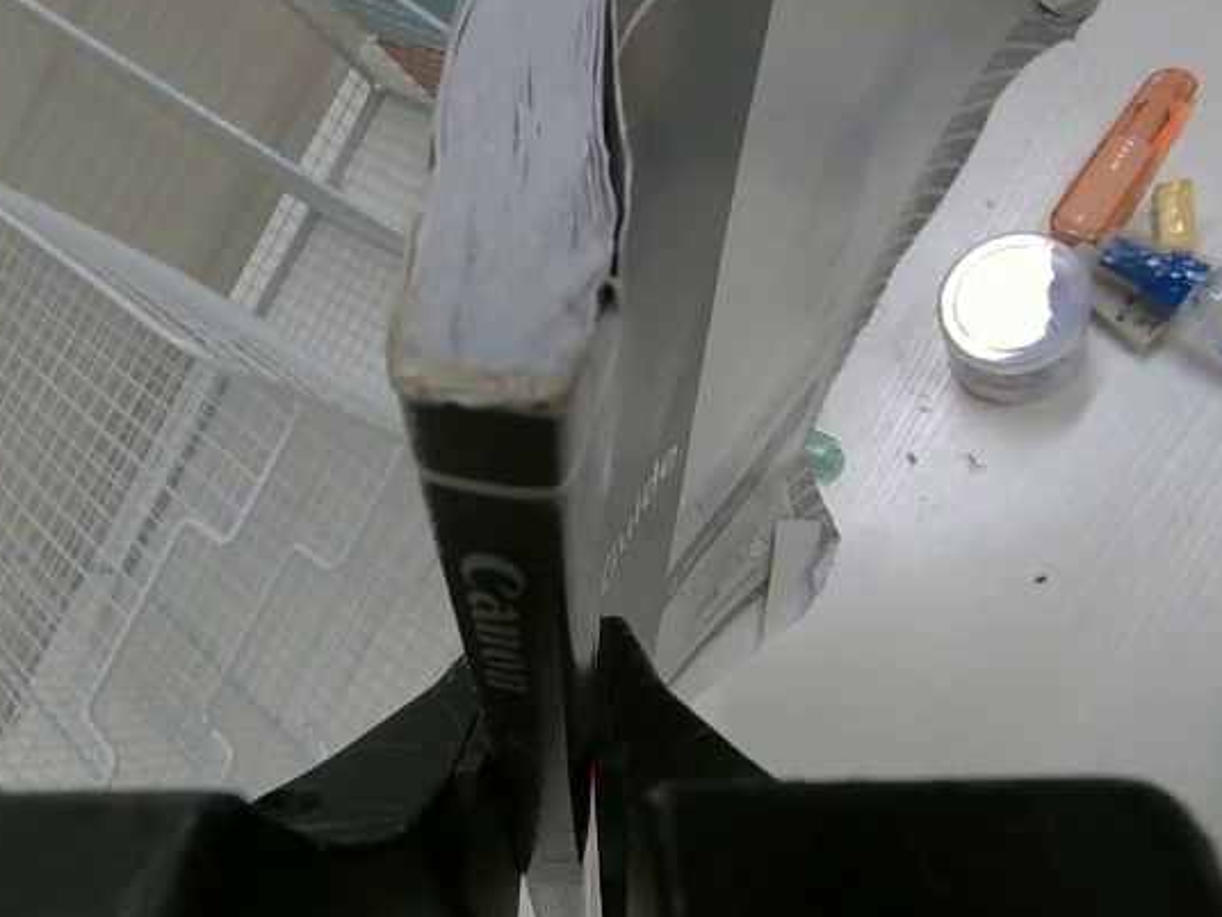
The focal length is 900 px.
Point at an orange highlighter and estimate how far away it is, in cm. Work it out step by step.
Pixel: (1111, 185)
Opposite edges: (1104, 141), (1152, 175)
Apparent size = √((1152 − 1104)² + (175 − 141)²) = 59 px
True size ≈ 2.6 cm
Distance from the camera = focal length × true size / apparent size = 900 × 2.6 / 59 = 39.7 cm
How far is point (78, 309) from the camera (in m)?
0.56
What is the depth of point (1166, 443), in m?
0.38
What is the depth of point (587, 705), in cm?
9.1
